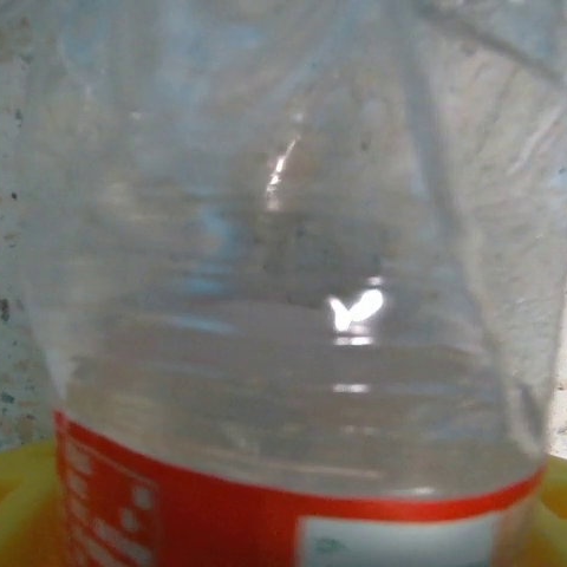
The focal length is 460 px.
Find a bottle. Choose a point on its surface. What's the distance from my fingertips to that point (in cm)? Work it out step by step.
Where the fingertips would meet: pixel (273, 451), depth ≈ 9.3 cm
Bottle: pixel (297, 253), depth ≈ 8.8 cm
Ahead = object depth − fingertip depth = 8.8 − 9.3 = -0.5 cm
Right of the fingertips ≈ 0.4 cm
Down from the fingertips ≈ -4.0 cm
Distance = √(ahead² + right² + down²) = √((-0.5)² + 0.4² + (-4.0)²) = 4.1 cm
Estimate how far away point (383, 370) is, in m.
0.093
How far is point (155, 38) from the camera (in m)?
0.080
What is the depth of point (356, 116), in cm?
8.6
